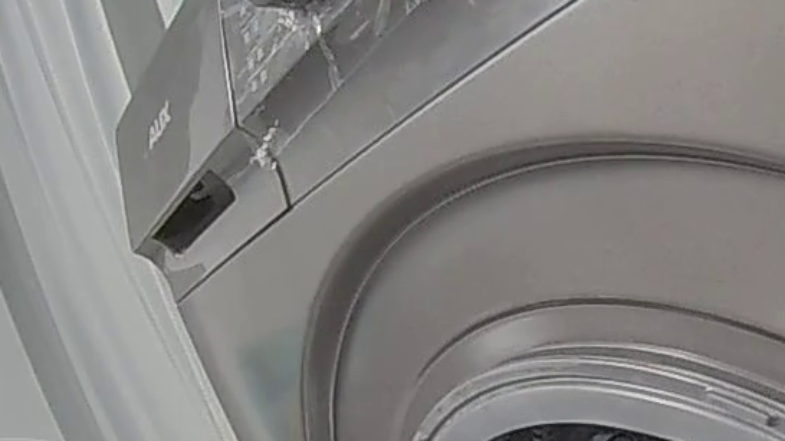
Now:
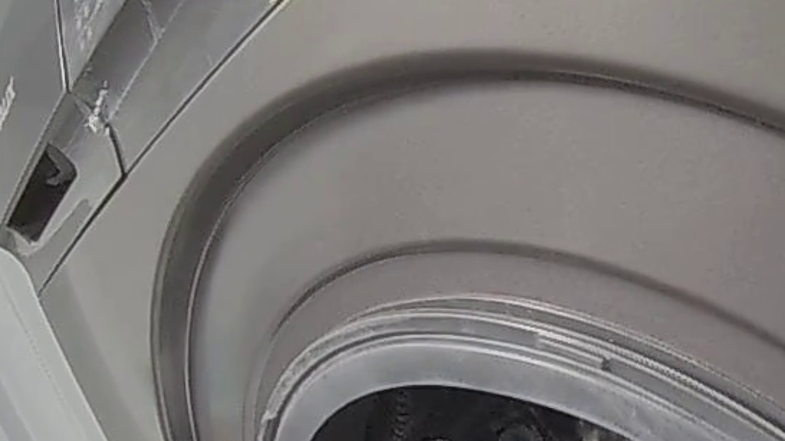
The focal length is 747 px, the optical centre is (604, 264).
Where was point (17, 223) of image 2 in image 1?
[165, 236]
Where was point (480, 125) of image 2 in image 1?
[661, 197]
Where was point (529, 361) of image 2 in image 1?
[692, 410]
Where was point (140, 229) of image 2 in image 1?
[300, 258]
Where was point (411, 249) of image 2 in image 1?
[580, 299]
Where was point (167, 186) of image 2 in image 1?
[335, 223]
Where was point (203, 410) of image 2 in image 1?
[347, 426]
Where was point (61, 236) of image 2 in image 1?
[211, 253]
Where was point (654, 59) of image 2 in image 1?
out of view
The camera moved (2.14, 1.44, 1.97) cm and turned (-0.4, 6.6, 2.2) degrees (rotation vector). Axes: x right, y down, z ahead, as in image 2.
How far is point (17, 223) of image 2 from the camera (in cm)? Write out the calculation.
Match in image 1: (165, 236)
Lens distortion: too large to triangulate
Depth by eye ≈ 33.6 cm
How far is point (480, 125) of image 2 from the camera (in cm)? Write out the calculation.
Match in image 1: (661, 197)
Lens distortion: small
Corrected for the turn = (661, 197) rotated by (0.4, -6.6, -2.2) degrees = (572, 191)
Disparity in x = 572 - 480 = 92 px
Pixels from centre = 572 - 604 = -32 px
Depth = (focal length × move right - pixels from centre × move ahead) / disparity = (747 × 2.14 - (-32) × 1.97) / 92 = (1598.58 - (-63.04)) / 92 = 1661.62 / 92 = 18.1 cm
